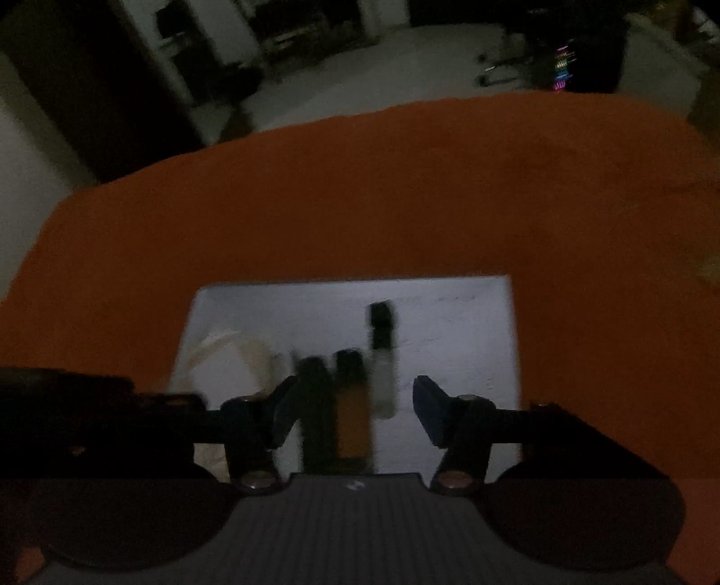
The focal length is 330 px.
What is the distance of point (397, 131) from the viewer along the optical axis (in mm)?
458

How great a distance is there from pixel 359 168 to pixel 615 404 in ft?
1.351

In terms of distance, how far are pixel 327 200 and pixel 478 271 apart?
212 millimetres

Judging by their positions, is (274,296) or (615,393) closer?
(615,393)

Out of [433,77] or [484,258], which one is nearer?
[484,258]

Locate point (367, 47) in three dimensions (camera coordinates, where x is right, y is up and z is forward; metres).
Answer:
(0.024, 2.080, 2.065)

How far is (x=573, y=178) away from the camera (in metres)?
0.348

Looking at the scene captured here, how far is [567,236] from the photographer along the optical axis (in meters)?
0.315

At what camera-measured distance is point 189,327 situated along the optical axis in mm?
365

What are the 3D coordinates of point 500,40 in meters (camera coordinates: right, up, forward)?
(0.941, 1.882, 1.633)

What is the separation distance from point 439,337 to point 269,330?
0.167m

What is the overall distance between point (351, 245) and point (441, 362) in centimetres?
16.9

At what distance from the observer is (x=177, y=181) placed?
0.548m

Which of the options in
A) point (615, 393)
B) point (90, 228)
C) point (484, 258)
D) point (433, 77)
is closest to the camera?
point (615, 393)

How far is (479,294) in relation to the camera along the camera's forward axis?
0.997 feet

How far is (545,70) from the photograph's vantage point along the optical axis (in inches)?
40.79

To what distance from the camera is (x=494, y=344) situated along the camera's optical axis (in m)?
0.277

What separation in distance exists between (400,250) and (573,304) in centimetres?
18.8

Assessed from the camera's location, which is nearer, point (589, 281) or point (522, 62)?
point (589, 281)

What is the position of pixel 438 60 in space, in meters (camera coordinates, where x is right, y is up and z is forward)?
(0.475, 1.610, 1.681)

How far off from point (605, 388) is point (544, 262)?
0.141m

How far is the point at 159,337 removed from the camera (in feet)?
1.231

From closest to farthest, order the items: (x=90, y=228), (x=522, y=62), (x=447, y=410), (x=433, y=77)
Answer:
(x=447, y=410), (x=90, y=228), (x=522, y=62), (x=433, y=77)
